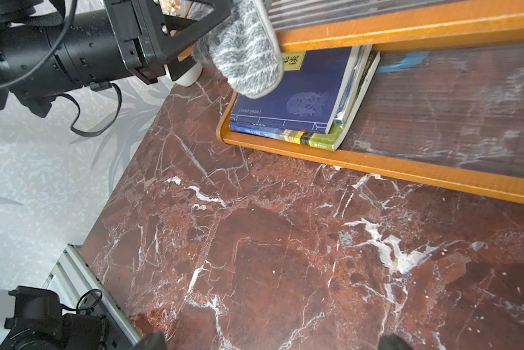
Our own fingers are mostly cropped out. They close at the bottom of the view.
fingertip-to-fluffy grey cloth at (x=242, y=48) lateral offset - 3.0 centimeters to the left
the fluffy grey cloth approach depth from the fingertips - 23.9 centimeters
